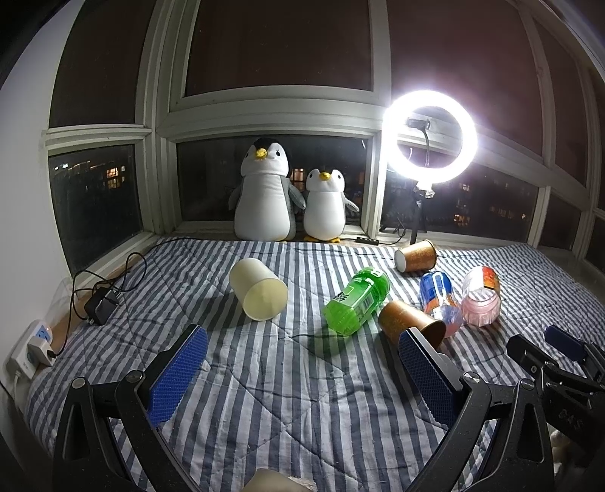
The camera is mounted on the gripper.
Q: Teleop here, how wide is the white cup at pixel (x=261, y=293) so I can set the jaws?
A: roughly 6.7 centimetres
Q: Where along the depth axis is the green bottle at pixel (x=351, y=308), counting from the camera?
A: roughly 31.1 centimetres
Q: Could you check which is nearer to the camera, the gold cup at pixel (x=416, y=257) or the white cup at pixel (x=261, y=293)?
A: the white cup
